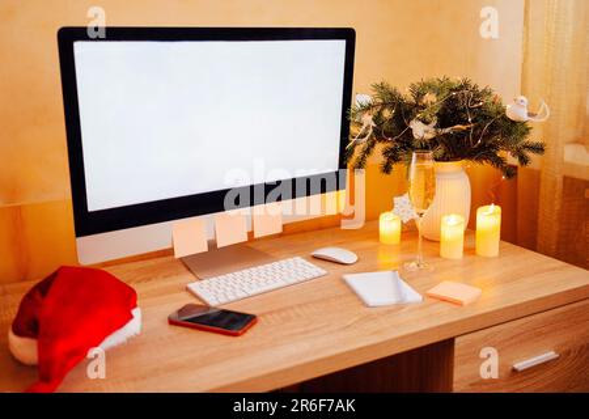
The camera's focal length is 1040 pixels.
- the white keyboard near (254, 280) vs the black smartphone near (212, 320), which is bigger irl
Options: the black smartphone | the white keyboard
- the white keyboard
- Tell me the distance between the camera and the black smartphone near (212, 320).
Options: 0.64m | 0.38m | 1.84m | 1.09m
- 1.84m
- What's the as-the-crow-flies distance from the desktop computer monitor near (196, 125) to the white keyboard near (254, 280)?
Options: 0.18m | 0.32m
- 0.32m
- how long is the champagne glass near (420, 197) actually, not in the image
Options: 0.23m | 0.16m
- 0.23m
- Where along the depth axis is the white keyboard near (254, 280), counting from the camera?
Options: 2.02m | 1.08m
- 2.02m
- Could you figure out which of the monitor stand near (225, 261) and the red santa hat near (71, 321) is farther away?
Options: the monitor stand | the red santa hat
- the monitor stand
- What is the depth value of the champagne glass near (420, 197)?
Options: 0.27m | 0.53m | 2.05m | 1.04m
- 2.05m
